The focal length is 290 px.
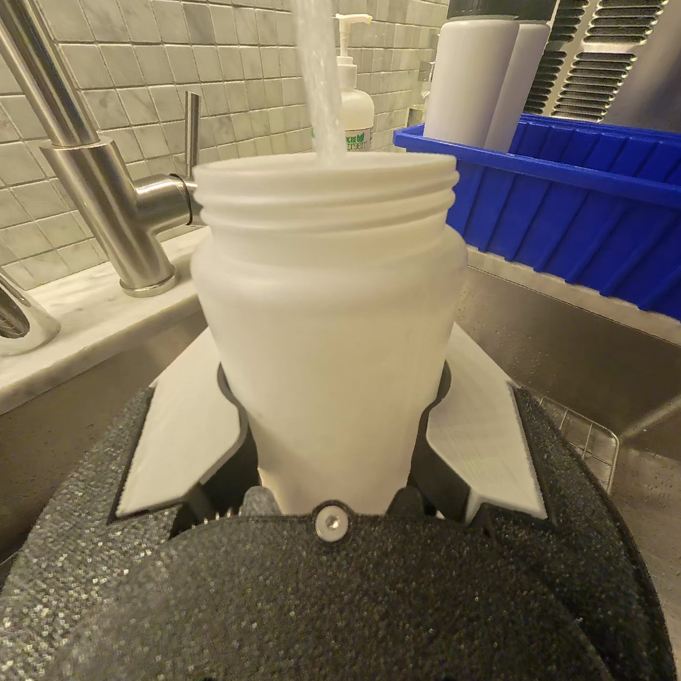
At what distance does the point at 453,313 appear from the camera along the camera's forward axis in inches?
2.80

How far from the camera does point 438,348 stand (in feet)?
0.232

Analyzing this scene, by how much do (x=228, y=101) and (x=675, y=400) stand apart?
1.912 ft

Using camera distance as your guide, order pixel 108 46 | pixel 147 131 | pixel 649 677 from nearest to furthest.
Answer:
pixel 649 677 → pixel 108 46 → pixel 147 131

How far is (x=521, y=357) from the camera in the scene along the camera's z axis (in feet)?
1.268

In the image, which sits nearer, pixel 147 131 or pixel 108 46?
pixel 108 46

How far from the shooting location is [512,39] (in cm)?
26.7

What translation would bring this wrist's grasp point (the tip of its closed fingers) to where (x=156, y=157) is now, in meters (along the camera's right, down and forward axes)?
(-0.195, -0.180, 0.151)

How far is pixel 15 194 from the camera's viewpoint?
241 millimetres

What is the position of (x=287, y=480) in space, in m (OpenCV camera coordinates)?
(-0.017, 0.044, 0.089)

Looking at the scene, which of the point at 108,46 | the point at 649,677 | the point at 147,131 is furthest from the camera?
the point at 147,131

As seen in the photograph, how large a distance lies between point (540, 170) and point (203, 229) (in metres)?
0.379

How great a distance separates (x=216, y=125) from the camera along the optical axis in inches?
13.08

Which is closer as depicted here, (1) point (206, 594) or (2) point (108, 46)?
(1) point (206, 594)

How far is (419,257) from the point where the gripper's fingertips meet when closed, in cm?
9.9

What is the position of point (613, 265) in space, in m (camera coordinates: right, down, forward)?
(0.260, -0.072, 0.273)

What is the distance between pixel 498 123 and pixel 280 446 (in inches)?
18.24

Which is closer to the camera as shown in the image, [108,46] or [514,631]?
[514,631]

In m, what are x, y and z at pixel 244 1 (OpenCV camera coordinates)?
(-0.099, -0.353, 0.297)

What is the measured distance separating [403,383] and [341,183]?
0.148ft

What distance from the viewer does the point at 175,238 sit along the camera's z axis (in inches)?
13.93

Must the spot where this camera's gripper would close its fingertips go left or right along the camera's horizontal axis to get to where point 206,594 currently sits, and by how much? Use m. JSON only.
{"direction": "left", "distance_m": 0.020}

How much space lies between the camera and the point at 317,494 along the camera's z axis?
0.295ft

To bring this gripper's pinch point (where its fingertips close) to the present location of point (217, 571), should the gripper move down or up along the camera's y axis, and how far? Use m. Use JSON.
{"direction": "down", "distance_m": 0.051}

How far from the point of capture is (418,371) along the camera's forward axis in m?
0.069

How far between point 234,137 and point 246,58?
78 millimetres
